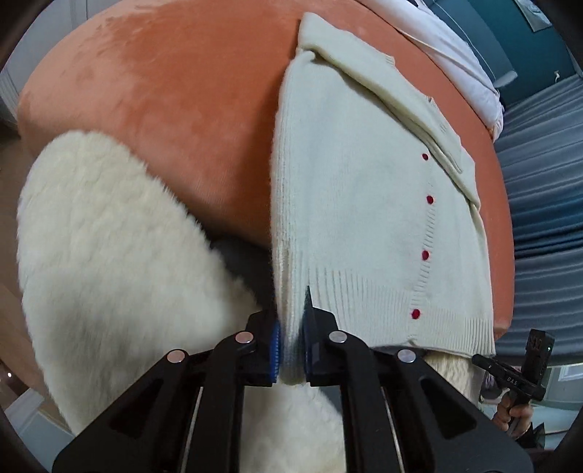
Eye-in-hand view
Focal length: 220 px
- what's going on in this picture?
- a black gripper is at the edge of a pale garment with red buttons that's spread on an orange-brown surface, with something fluffy and white next to it and another gripper off to the right.
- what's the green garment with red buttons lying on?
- the garment with the red buttons is white or cream, not green, and it's lying on an orange-brown surface.
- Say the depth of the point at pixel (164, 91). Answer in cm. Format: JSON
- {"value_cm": 14.8}
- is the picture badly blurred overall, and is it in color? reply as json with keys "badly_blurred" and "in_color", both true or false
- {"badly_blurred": false, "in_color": true}
